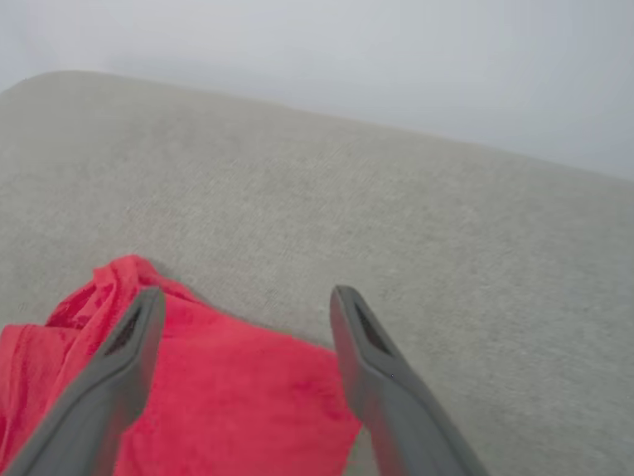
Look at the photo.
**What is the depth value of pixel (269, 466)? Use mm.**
199

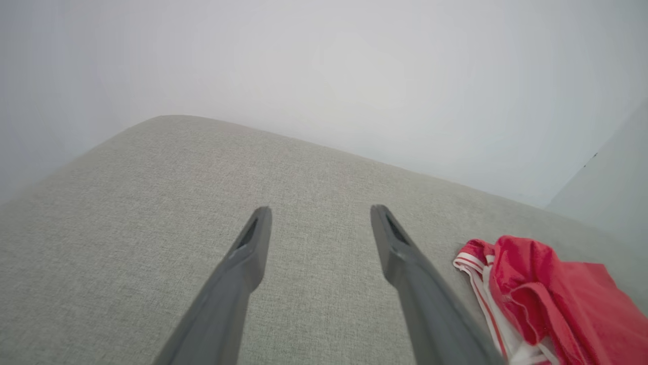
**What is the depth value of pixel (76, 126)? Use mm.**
678

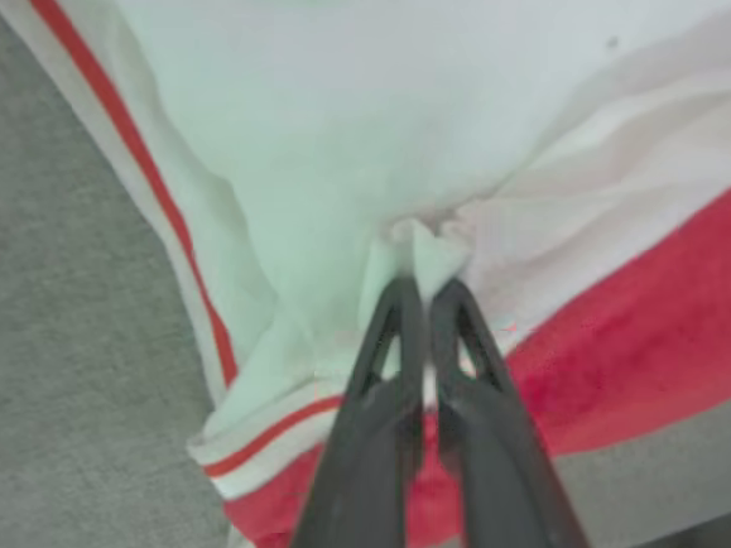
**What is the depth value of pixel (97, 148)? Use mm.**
127

